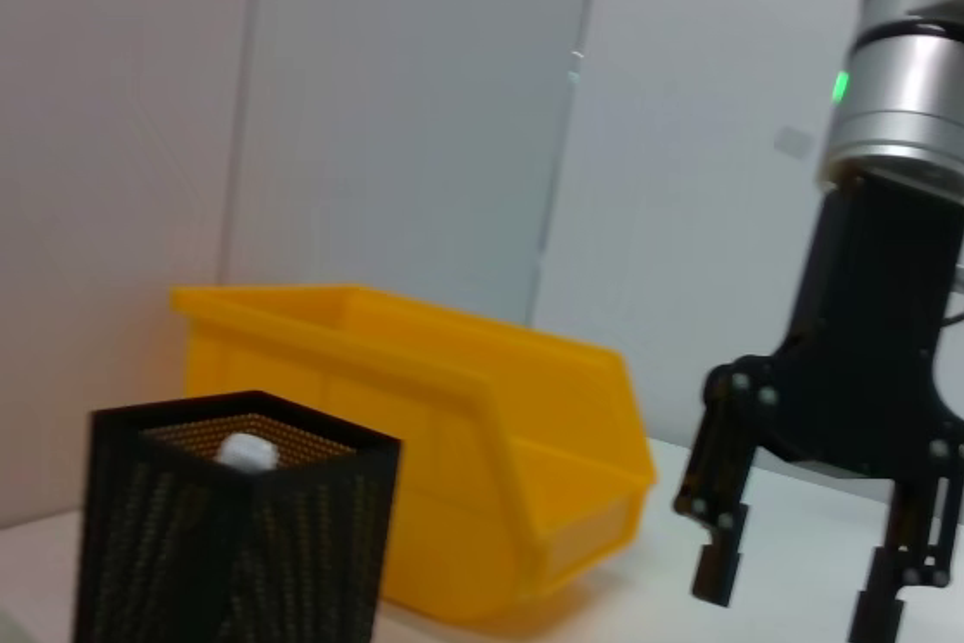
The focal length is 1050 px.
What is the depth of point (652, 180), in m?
0.907
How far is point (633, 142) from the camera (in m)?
0.908
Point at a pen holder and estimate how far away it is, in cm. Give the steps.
Pixel: (228, 586)
Edges: (78, 587), (374, 612)
Span in the image = sqrt((374 - 78)**2 + (612 - 587)**2) = 297 px
Physical span ~ 9.6 cm
Depth = focal length * physical span / span in the image = 1050 * 9.6 / 297 = 33.9 cm
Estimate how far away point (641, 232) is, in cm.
91.7
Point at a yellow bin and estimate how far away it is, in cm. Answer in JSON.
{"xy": [501, 477], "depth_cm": 44.5}
